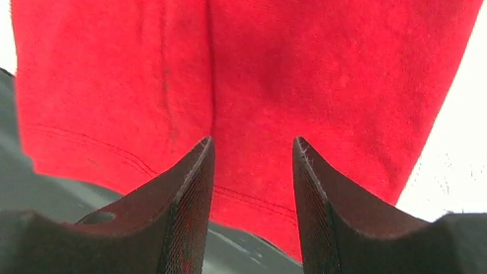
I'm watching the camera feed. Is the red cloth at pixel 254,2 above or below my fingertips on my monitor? above
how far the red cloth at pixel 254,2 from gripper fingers 69 mm
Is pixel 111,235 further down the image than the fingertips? yes
